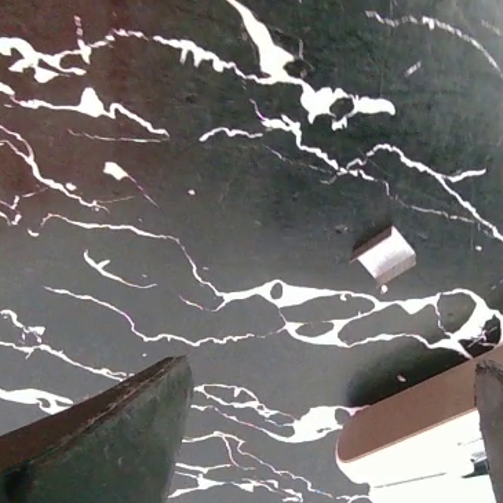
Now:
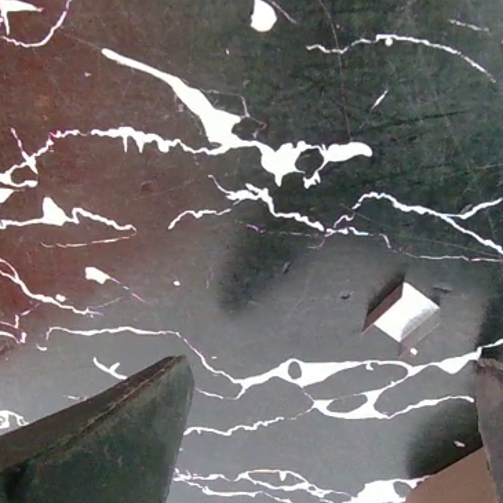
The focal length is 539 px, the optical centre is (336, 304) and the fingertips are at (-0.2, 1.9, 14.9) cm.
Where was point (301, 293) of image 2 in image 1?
[302, 220]
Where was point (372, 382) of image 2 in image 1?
[342, 311]
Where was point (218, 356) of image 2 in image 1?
[210, 267]
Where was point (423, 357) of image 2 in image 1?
[391, 295]
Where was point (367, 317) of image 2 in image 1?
[353, 251]
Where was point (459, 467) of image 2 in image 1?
[396, 400]
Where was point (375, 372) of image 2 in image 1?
[347, 303]
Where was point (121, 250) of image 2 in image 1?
[148, 151]
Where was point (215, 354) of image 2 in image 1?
[207, 266]
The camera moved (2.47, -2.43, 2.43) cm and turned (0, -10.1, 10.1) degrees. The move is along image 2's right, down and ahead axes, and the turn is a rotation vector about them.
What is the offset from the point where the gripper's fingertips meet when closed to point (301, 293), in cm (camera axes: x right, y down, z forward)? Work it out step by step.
Same point in image 1: (302, 220)
Lens distortion: small
Without the rotation = (302, 220) rotated by (0, 10.1, -10.1) degrees = (383, 219)
Parallax in x = 383 - 301 = 82 px
Pixels from centre = 383 - 336 = 47 px
Depth = (focal length × move right - pixels from centre × move ahead) / parallax = (539 × 2.47 - 47 × 2.43) / 82 = (1331.33 - 114.21) / 82 = 1217.12 / 82 = 14.8 cm
Right of the camera = (x - centre x) × depth / focal length = (301 - 336) × 14.8 / 539 = -1.0 cm
Down from the camera = (y - centre y) × depth / focal length = (293 - 304) × 14.8 / 539 = -0.3 cm
From the fingertips = (right, down, depth) - fingertips = (-1.0, -0.3, 14.8) - (-0.2, 1.9, 14.9) = (-0.8, -2.2, -0.1) cm
Between the fingers? no
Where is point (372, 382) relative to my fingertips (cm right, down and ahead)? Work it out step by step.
Same point in image 1: (342, 311)
Lens distortion: small
Without the rotation = (342, 311) rotated by (0, 10.1, -10.1) degrees = (439, 301)
Parallax in y = 301 - 382 = -81 px
Pixels from centre = 301 - 304 = -3 px
Depth = (focal length × move down - pixels from centre × move ahead) / parallax = (539 × (-2.43) - (-3) × 2.43) / (-81) = (-1309.77 - (-7.29)) / (-81) = -1302.48 / (-81) = 16.1 cm
Right of the camera = (x - centre x) × depth / focal length = (372 - 336) × 16.1 / 539 = 1.1 cm
Down from the camera = (y - centre y) × depth / focal length = (382 - 304) × 16.1 / 539 = 2.3 cm
From the fingertips = (right, down, depth) - fingertips = (1.1, 2.3, 16.1) - (-0.2, 1.9, 14.9) = (1.3, 0.4, 1.2) cm
Between the fingers? maybe
